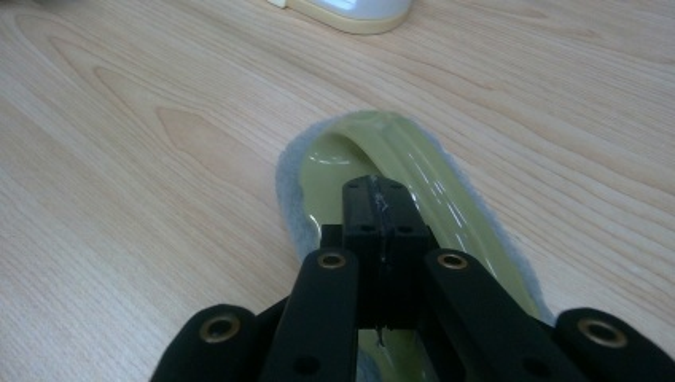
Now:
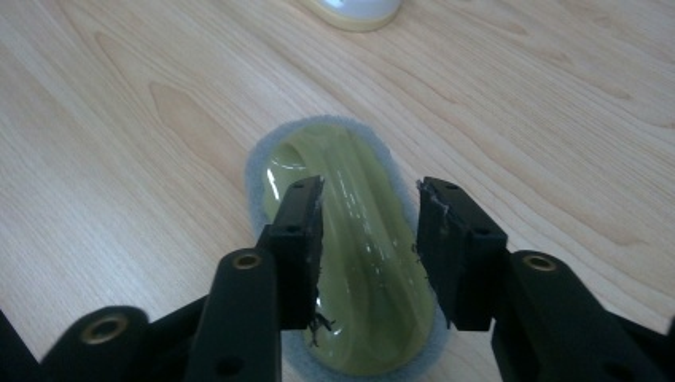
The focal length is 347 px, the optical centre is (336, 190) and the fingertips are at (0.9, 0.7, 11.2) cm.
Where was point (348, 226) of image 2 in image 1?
[435, 218]
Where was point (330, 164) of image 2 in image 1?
[394, 146]
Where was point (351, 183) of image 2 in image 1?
[428, 167]
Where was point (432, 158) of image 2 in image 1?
[483, 147]
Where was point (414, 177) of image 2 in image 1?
[470, 170]
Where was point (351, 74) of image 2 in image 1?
[374, 74]
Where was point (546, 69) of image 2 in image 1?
[578, 46]
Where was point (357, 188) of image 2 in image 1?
[437, 173]
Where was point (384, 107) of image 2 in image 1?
[417, 102]
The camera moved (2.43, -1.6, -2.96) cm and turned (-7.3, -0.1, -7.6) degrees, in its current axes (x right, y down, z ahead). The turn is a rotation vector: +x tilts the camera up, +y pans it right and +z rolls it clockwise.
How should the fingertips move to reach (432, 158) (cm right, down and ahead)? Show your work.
In image 1: (483, 147)
Lens distortion: small
Without the rotation = (483, 147) rotated by (7.3, 0.1, 7.6) degrees = (494, 122)
Disparity in x = 494 - 432 = 62 px
Pixels from centre = 494 - 336 = 158 px
Depth = (focal length * move right - pixels from centre * move ahead) / disparity = (347 * 2.43 - 158 * (-2.96)) / 62 = (843.21 - (-467.68)) / 62 = 1310.89 / 62 = 21.1 cm
Right of the camera = (x - centre x) * depth / focal length = (432 - 336) * 21.1 / 347 = 5.8 cm
Down from the camera = (y - centre y) * depth / focal length = (158 - 190) * 21.1 / 347 = -1.9 cm
From the fingertips = (right, down, depth) - fingertips = (5.8, -1.9, 21.1) - (0.9, 0.7, 11.2) = (4.9, -2.6, 9.9) cm
Between the fingers? no
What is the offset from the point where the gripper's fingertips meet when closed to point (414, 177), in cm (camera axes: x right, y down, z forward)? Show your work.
In image 1: (470, 170)
Lens distortion: small
Without the rotation = (470, 170) rotated by (7.3, 0.1, 7.6) degrees = (477, 144)
Disparity in x = 477 - 414 = 63 px
Pixels from centre = 477 - 336 = 141 px
Depth = (focal length * move right - pixels from centre * move ahead) / disparity = (347 * 2.43 - 141 * (-2.96)) / 63 = (843.21 - (-417.36)) / 63 = 1260.57 / 63 = 20.0 cm
Right of the camera = (x - centre x) * depth / focal length = (414 - 336) * 20.0 / 347 = 4.5 cm
Down from the camera = (y - centre y) * depth / focal length = (177 - 190) * 20.0 / 347 = -0.7 cm
From the fingertips = (right, down, depth) - fingertips = (4.5, -0.7, 20.0) - (0.9, 0.7, 11.2) = (3.6, -1.4, 8.8) cm
Between the fingers? no
